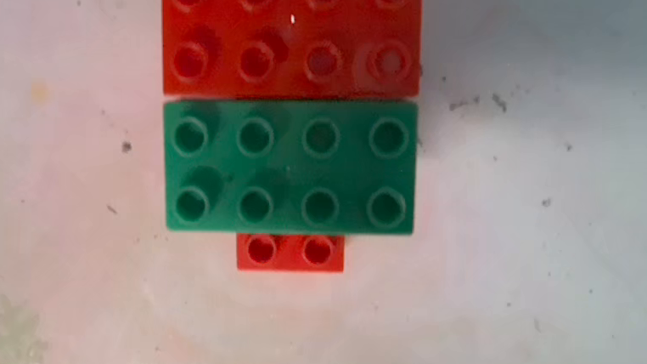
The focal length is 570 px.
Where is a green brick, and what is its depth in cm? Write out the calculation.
Pixel: (262, 164)
Edge pixels: (166, 166), (415, 168)
Size in pixels = √((415 − 166)² + (168 − 166)²) = 249 px
Actual size ≈ 6.1 cm
Distance = focal length × actual size ÷ size in pixels = 570 × 6.1 ÷ 249 = 14.0 cm
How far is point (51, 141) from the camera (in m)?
0.188
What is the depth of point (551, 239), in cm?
18.0
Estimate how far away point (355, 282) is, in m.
0.187
